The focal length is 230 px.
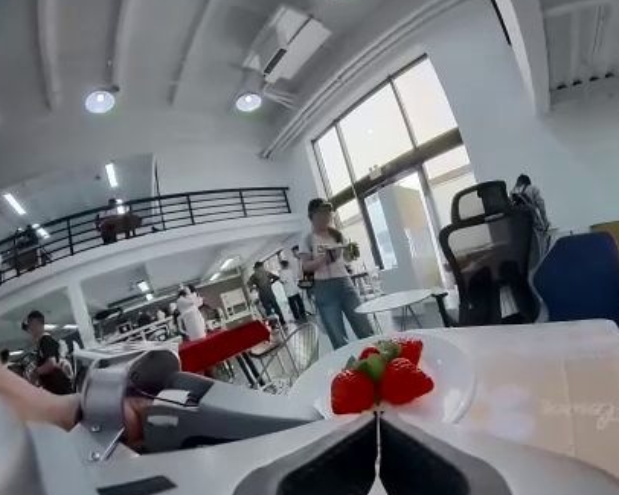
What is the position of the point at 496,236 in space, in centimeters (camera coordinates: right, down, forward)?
(87.1, -9.3, 87.6)

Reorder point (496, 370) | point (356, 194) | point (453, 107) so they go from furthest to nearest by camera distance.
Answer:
point (356, 194), point (453, 107), point (496, 370)

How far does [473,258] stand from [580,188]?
2.82 meters

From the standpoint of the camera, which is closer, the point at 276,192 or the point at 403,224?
the point at 403,224

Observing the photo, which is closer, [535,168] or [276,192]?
[535,168]

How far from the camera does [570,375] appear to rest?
6.99 inches

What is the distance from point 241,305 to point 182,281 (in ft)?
5.75

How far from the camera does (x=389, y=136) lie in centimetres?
446.8

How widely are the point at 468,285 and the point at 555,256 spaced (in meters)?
0.45

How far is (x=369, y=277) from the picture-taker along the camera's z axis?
4335mm

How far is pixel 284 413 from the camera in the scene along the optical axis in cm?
11.0

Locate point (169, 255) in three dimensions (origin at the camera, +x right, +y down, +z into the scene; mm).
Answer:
(-3102, 68, 5093)

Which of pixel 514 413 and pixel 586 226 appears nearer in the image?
pixel 514 413

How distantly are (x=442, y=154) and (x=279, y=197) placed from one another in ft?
14.34

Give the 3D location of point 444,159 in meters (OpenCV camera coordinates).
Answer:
(2.299, -1.710, 3.665)

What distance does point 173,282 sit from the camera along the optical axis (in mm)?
6040

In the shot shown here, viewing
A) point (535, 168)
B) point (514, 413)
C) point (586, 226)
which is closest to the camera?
point (514, 413)

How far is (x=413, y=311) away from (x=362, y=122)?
428.4 cm

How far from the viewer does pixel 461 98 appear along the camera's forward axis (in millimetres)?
2955

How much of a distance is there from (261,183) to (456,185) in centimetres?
483.3

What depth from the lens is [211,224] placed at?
554.4cm

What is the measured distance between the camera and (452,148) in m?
3.48

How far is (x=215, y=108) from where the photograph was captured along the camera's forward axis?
231.36 inches
